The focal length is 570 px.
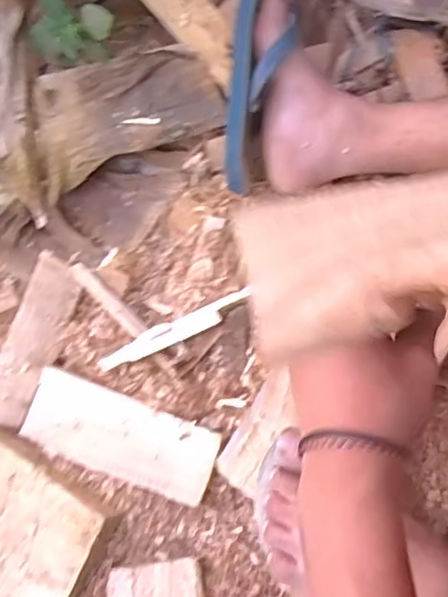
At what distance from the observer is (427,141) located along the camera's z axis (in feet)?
1.62

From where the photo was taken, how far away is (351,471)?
27.9 centimetres

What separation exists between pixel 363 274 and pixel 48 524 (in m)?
0.44

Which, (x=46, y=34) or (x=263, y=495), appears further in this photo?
(x=46, y=34)

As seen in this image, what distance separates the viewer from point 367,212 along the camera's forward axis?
257 millimetres

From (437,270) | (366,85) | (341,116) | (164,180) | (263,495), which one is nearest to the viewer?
(437,270)

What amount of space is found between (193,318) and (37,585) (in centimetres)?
26.4

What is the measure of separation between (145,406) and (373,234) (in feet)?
1.23

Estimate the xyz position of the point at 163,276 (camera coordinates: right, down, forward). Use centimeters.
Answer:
(-6.4, -2.6, 63.2)

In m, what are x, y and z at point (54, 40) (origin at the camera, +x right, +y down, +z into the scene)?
(-0.202, -0.308, 0.676)

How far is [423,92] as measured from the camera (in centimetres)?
54.0

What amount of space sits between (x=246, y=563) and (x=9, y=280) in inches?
16.36

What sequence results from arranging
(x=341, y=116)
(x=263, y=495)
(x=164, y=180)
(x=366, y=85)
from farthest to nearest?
(x=164, y=180) → (x=366, y=85) → (x=341, y=116) → (x=263, y=495)

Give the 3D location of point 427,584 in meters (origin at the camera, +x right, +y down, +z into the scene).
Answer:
(0.119, 0.164, 0.346)

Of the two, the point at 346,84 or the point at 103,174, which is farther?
the point at 103,174

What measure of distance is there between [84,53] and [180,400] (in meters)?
0.43

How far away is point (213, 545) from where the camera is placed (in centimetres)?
54.5

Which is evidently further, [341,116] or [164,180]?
[164,180]

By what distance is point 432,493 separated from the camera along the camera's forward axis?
48.1cm

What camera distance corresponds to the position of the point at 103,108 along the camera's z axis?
64.2 centimetres

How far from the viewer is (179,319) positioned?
59.1 centimetres

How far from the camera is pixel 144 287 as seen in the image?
63.9 centimetres

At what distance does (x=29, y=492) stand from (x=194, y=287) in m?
0.24
